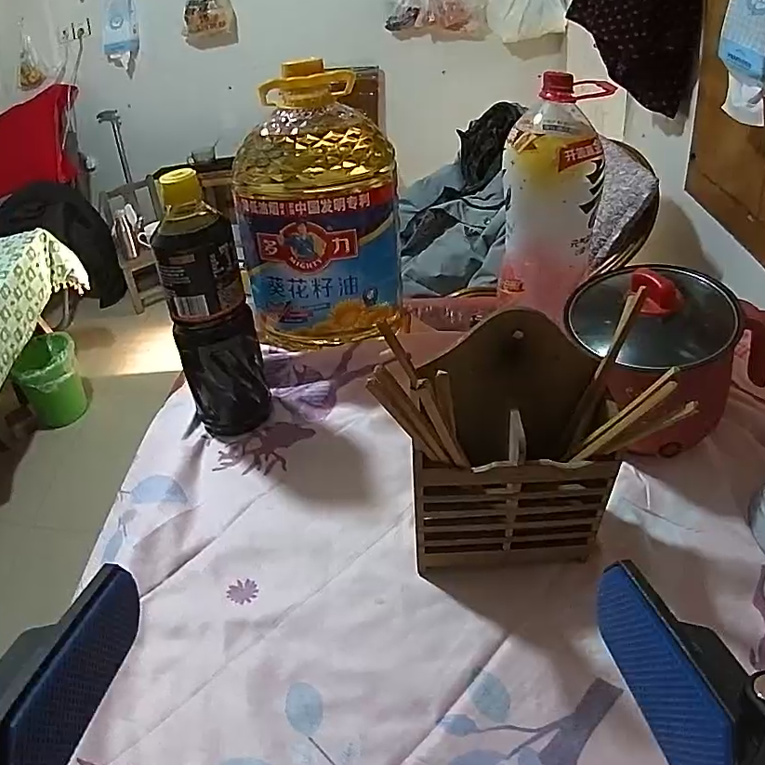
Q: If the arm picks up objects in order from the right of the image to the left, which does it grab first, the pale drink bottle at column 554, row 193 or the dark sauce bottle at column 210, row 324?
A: the pale drink bottle
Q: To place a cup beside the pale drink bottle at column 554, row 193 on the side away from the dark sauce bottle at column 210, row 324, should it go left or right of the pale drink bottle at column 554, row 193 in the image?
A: right
